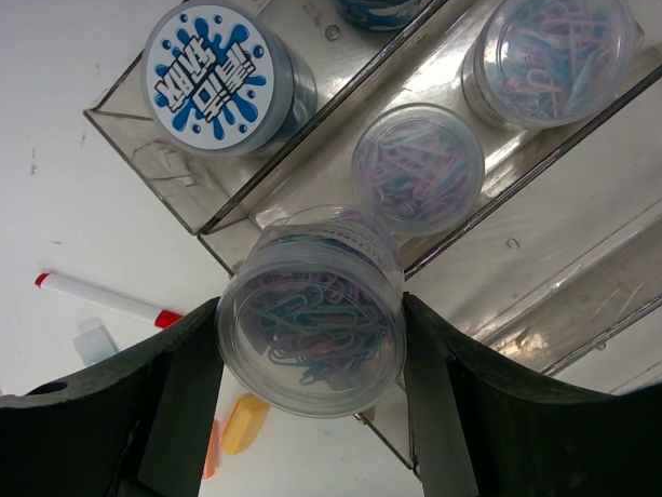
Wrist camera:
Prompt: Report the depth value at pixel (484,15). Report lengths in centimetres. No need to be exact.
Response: 22 centimetres

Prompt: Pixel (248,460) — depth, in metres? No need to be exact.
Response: 0.31 metres

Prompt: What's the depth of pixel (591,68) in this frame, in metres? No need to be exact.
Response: 0.18 metres

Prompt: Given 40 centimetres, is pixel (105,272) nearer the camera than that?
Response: yes

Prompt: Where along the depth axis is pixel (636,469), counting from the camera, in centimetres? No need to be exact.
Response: 4 centimetres

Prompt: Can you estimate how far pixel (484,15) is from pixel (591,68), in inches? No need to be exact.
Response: 3 inches

